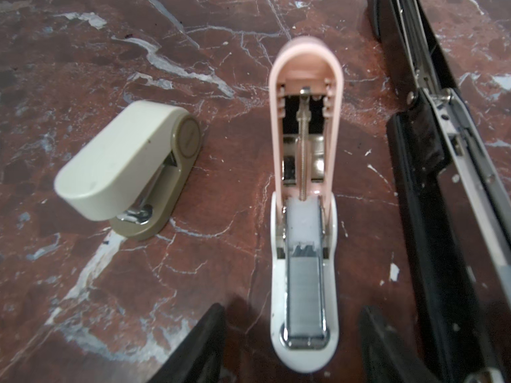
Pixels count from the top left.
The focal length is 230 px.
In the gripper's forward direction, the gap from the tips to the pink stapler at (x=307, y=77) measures one centimetre.
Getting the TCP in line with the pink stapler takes one centimetre to the right and eight centimetres up.
